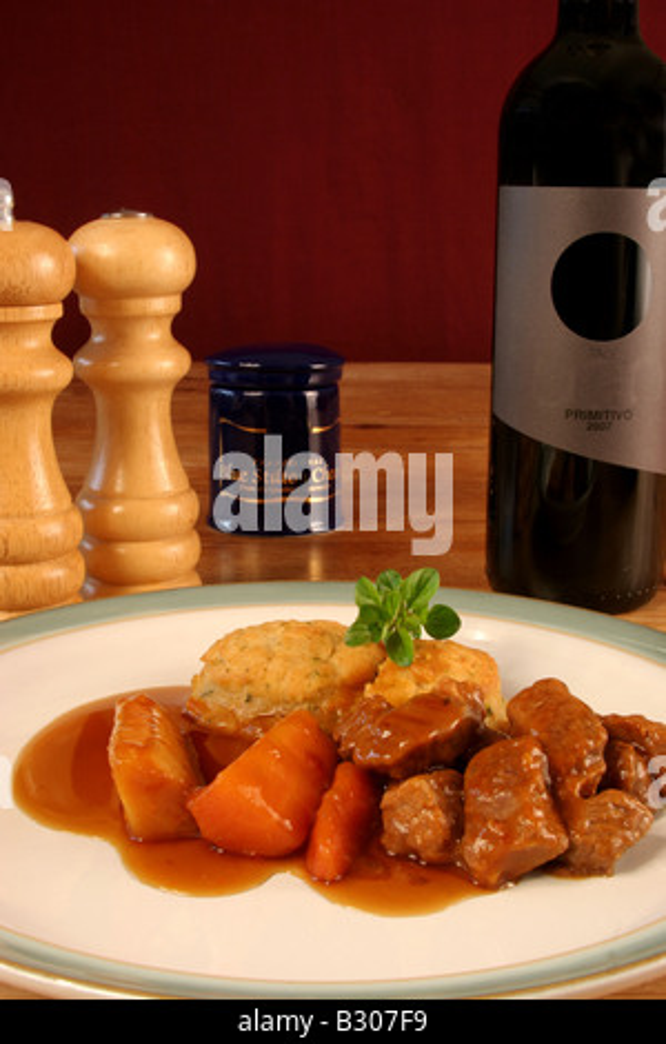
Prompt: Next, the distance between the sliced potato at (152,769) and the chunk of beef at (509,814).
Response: Between the sliced potato at (152,769) and the chunk of beef at (509,814), the distance is 11.6 cm.

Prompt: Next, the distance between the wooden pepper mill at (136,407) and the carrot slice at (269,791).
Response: Between the wooden pepper mill at (136,407) and the carrot slice at (269,791), the distance is 24.7 cm.

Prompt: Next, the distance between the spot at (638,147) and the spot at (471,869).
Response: Between the spot at (638,147) and the spot at (471,869), the distance is 29.4 cm.

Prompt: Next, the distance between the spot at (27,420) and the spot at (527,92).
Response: Between the spot at (27,420) and the spot at (527,92), the distance is 22.7 cm.

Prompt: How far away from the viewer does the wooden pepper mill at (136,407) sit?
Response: The distance between the lens and the wooden pepper mill at (136,407) is 80.5 cm.

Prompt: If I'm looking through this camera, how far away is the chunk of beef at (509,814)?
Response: From the viewpoint of this photo, the chunk of beef at (509,814) is 57.6 cm away.

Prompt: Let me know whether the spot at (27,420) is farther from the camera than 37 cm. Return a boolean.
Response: true

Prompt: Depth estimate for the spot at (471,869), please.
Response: In this image, the depth of the spot at (471,869) is roughly 57.5 cm.

